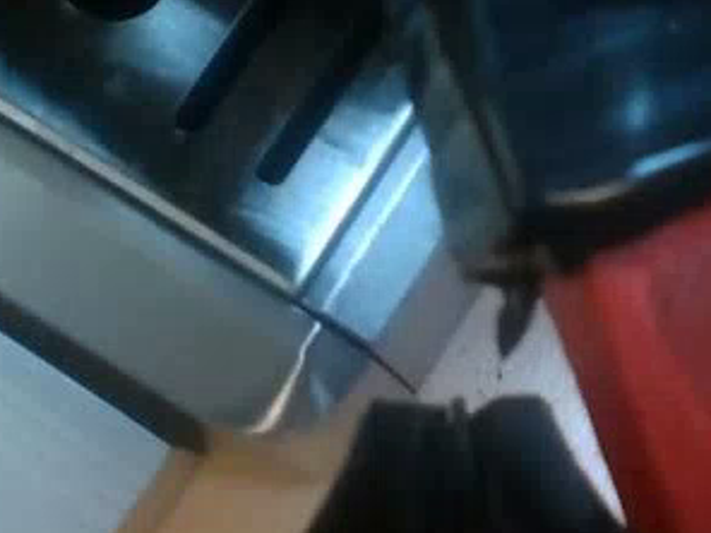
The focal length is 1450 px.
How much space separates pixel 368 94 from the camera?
0.746 ft

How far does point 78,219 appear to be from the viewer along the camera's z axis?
22.5 centimetres

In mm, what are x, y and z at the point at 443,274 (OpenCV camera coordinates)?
(14, 1, 240)

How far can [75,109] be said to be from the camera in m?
0.226

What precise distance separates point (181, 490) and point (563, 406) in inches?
2.85

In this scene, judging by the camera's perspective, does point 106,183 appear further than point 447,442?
Yes

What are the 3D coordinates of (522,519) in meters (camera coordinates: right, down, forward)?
(0.011, 0.016, 0.095)

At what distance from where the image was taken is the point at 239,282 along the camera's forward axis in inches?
8.78

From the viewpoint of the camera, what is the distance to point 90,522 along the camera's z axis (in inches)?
8.77

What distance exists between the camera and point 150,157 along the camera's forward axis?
8.86 inches

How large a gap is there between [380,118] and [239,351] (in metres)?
0.042

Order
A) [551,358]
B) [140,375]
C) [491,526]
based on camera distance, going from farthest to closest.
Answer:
[551,358], [140,375], [491,526]

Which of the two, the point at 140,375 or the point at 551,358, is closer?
the point at 140,375

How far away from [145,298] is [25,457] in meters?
0.030

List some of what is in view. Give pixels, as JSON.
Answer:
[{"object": "dark red-ended handle", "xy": [676, 121]}]

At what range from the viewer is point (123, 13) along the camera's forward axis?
230 millimetres

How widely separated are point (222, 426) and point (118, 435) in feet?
0.052

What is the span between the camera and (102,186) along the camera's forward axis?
0.225m
